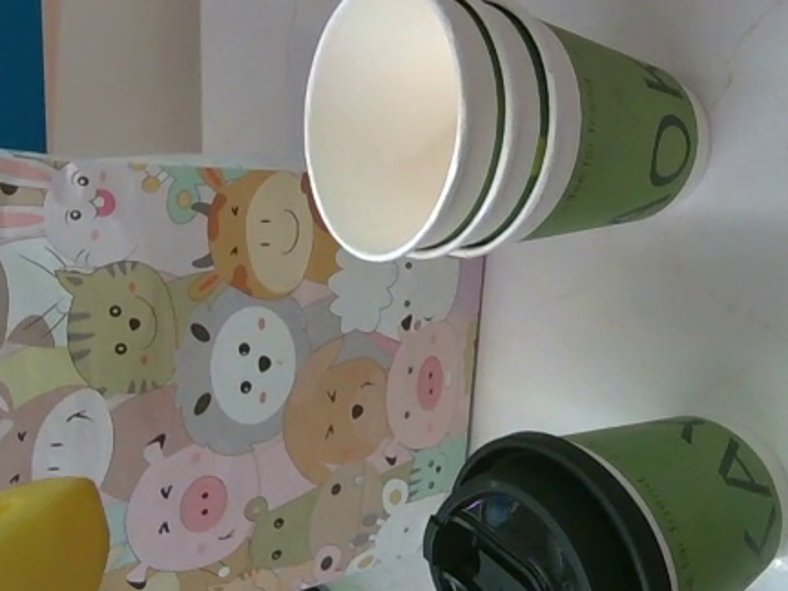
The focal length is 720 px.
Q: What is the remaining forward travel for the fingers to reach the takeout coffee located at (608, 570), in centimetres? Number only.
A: 6.8
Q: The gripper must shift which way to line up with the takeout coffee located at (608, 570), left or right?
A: right
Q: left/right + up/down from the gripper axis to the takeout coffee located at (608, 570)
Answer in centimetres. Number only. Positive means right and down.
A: (4.2, 9.1)
